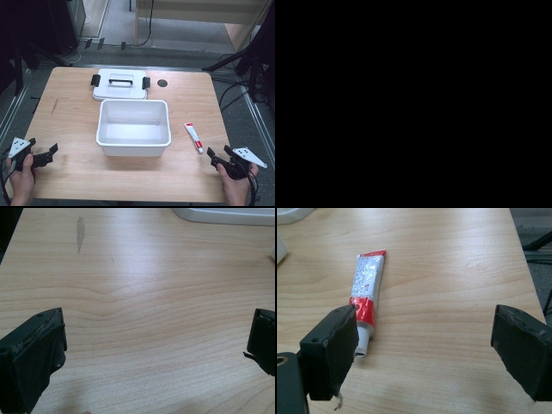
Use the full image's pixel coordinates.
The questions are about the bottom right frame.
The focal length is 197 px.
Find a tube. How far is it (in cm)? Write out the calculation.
Location: (367, 288)
Endpoints: (349, 299), (377, 304)
Size in the image = √((377 − 349)² + (304 − 299)²) = 28 px
Physical size ≈ 2.2 cm
Depth = focal length × physical size ÷ size in the image = 197 × 2.2 ÷ 28 = 15.5 cm
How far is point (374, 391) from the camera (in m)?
0.119
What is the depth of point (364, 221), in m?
0.292
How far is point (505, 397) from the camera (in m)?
0.107
